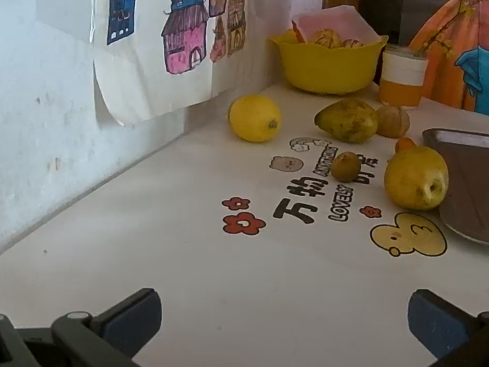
For the small fruit located at (253,117), the stationary target, which direction must the lemon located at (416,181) be moved horizontally in the image? Format: JSON
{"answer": "left"}
The lemon is the goal: which vertical direction on screen gets the small fruit located at (253,117) there? Format: JSON
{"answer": "down"}
Is the small fruit located at (253,117) less than 0.034 m in width? Format: JSON
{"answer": false}
